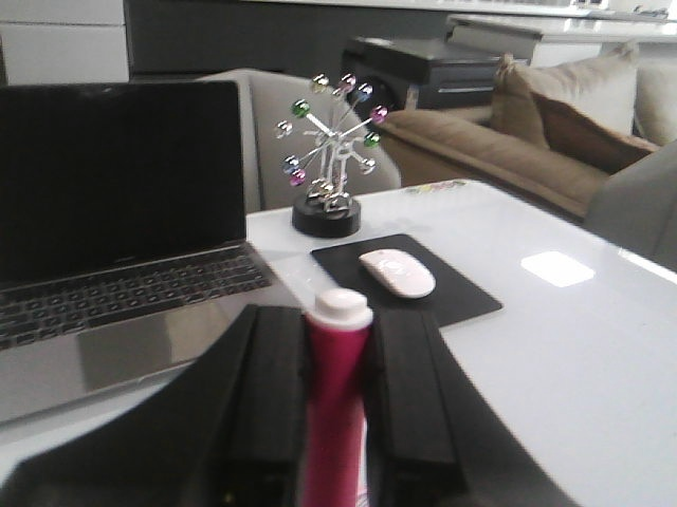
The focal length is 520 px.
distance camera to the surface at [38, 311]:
532 mm
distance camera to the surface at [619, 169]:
1305 mm
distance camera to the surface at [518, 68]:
1797 mm
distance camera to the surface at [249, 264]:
647 mm
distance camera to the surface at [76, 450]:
67 mm
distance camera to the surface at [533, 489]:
66 mm
